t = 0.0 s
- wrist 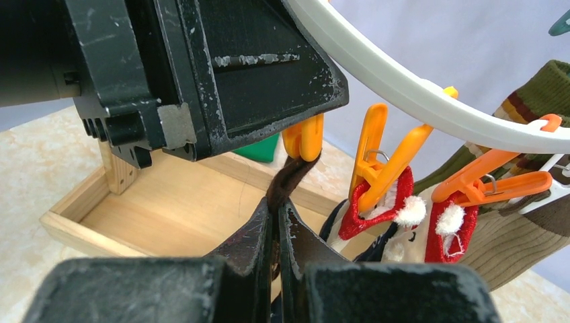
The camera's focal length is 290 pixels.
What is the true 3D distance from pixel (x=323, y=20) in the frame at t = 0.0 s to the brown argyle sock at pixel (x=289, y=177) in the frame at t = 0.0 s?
Roughly 2.6 inches
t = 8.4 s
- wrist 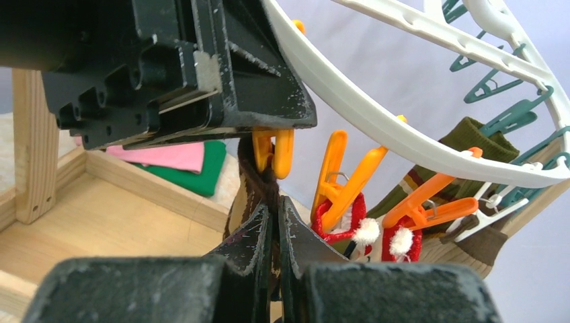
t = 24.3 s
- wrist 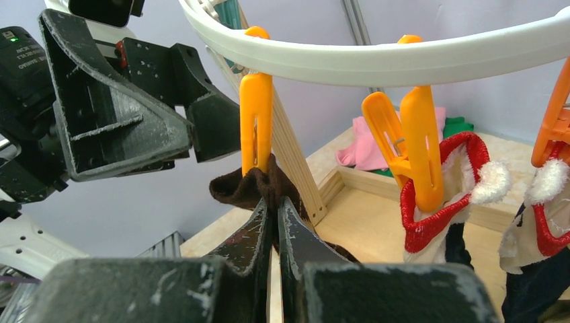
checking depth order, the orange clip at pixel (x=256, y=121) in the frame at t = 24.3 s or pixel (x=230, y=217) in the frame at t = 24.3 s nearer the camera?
The orange clip at pixel (x=256, y=121) in the frame at t = 24.3 s
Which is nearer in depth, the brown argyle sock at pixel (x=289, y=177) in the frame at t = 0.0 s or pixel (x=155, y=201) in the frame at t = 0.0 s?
The brown argyle sock at pixel (x=289, y=177) in the frame at t = 0.0 s
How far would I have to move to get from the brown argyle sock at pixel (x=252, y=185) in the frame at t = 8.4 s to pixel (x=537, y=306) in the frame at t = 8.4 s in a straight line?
Roughly 28.2 inches
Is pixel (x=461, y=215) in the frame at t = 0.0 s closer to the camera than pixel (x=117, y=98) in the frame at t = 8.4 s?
No
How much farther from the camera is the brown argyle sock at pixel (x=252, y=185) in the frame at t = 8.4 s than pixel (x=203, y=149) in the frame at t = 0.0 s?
3.0 inches
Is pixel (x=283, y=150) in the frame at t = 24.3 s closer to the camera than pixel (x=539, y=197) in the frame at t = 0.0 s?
No
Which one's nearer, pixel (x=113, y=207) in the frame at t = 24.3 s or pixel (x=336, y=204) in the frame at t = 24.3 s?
Pixel (x=336, y=204) in the frame at t = 24.3 s
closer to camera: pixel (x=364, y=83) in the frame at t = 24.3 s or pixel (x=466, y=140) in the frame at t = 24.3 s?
Pixel (x=364, y=83) in the frame at t = 24.3 s
